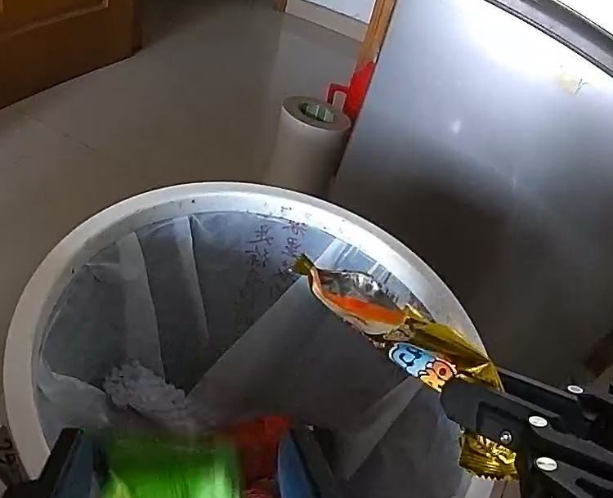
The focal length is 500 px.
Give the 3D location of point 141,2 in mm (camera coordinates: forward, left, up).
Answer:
(1444, 484, 820)

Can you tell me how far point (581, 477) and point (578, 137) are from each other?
54.0 centimetres

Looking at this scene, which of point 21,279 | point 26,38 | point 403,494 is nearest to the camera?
point 403,494

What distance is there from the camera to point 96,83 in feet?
4.373

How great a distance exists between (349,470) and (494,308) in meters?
0.475

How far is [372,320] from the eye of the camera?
193 millimetres

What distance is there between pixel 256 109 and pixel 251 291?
1185mm

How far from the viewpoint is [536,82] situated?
0.544m

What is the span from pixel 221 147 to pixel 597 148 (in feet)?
2.979

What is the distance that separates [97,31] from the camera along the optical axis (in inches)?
51.21

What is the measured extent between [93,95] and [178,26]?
758 mm

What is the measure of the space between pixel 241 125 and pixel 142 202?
1.122 meters

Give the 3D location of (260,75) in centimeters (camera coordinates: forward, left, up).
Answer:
(165.3, 13.4, 59.3)

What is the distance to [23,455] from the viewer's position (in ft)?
0.500

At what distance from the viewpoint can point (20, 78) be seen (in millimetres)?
1124

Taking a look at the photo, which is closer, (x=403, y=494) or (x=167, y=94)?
(x=403, y=494)

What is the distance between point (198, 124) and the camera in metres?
1.289

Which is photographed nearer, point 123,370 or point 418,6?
point 123,370

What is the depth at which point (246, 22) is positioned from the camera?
2.091 meters

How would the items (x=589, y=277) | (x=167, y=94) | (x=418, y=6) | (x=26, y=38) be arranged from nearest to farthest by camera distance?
(x=418, y=6)
(x=589, y=277)
(x=26, y=38)
(x=167, y=94)

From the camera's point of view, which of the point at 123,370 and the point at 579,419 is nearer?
the point at 579,419

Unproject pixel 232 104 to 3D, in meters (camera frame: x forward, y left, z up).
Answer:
(1.435, 0.202, 0.428)

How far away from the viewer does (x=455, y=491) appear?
0.211 metres
